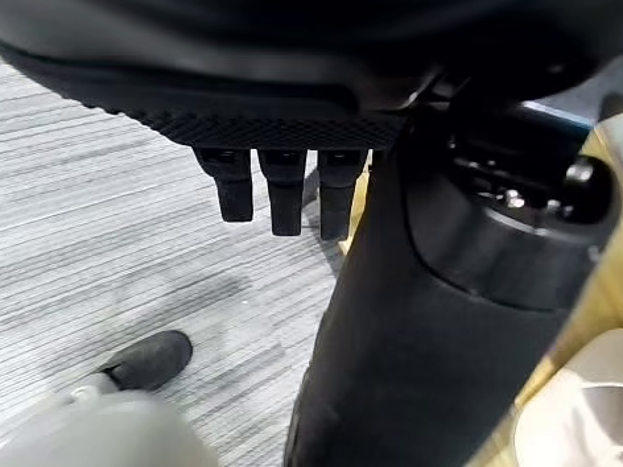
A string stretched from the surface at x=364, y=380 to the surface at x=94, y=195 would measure 0.558 meters.
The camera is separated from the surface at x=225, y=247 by 0.585 meters.
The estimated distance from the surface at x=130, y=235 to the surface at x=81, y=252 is 0.060 meters.
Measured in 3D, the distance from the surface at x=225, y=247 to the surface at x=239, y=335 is 0.127 meters.
